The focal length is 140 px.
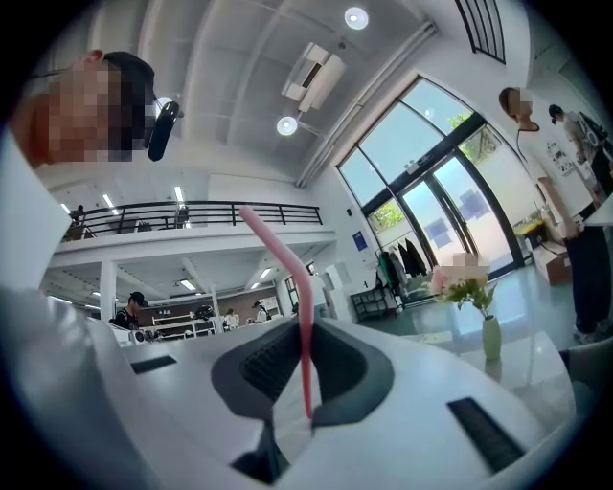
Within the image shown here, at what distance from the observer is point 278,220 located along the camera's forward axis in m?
3.75

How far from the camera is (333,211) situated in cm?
418.2

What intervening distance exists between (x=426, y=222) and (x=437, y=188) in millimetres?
740

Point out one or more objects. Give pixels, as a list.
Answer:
- straw [306,314]

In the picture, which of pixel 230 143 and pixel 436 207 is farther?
pixel 230 143

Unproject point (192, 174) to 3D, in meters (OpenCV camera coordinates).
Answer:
(-3.762, -2.270, 3.677)

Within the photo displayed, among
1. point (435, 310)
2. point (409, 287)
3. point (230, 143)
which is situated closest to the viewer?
point (435, 310)

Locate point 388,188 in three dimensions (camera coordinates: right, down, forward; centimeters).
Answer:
(188.7, -132.6, 301.3)

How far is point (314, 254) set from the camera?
5015 millimetres

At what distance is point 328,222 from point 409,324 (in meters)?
3.36

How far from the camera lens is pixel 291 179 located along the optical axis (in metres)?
4.71

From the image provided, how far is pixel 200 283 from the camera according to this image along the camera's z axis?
167.93 inches

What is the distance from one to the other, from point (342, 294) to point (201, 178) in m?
5.59

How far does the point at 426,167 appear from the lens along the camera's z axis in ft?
7.44

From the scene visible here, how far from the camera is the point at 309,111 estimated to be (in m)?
3.40

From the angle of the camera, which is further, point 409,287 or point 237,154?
point 237,154

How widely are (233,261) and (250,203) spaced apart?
1.70m

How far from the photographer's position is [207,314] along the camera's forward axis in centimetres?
207.2
